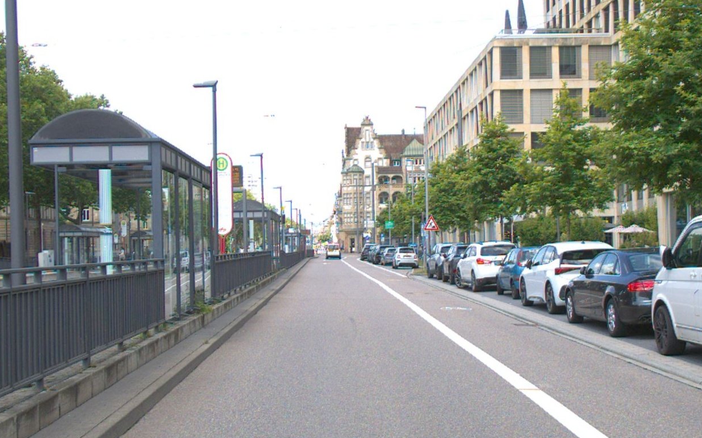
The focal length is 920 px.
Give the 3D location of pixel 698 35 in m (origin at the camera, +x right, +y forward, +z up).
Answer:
(8.71, 23.24, 4.40)

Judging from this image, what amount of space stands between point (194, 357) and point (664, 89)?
1618cm

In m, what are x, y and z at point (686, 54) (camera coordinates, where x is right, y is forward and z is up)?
(8.14, 22.44, 3.79)

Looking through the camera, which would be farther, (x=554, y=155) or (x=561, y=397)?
(x=554, y=155)

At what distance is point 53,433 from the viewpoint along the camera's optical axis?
6.93 meters

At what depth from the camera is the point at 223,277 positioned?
1998cm

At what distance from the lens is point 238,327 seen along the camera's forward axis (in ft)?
54.8

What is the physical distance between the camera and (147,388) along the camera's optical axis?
9.23 meters

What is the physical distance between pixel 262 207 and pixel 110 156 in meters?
24.9

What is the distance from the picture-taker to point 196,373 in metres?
11.2

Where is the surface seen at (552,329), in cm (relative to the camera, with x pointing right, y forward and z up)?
(391, 1788, -205)

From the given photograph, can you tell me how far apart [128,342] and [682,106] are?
60.5ft

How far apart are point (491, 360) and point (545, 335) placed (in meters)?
4.22

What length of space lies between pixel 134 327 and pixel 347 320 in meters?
8.78

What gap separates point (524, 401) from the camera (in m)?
9.24

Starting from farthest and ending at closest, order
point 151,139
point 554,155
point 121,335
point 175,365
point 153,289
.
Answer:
point 554,155 → point 151,139 → point 153,289 → point 175,365 → point 121,335

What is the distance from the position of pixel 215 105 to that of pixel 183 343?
8.30 m

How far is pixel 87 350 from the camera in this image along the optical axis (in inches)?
343

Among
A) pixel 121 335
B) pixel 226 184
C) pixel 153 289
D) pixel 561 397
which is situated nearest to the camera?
pixel 561 397

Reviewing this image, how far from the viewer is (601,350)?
1425 cm

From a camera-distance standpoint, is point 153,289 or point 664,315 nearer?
point 153,289

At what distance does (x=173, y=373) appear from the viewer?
10351 millimetres

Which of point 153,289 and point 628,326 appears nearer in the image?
point 153,289
